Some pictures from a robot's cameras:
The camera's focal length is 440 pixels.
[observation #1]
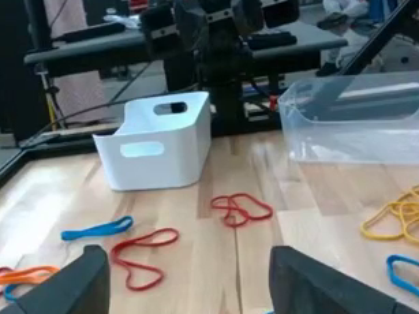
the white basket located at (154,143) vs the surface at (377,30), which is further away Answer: The surface at (377,30)
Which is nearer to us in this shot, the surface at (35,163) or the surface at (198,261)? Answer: The surface at (198,261)
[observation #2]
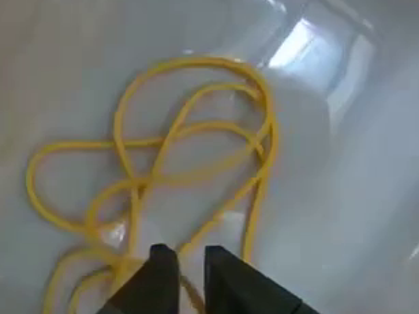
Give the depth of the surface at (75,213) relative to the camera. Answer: 5.3 inches
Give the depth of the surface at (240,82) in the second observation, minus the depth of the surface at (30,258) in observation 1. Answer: -12.4 inches
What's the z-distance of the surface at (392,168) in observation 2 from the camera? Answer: 5.9 inches
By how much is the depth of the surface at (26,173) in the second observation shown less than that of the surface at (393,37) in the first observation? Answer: 22.9 inches
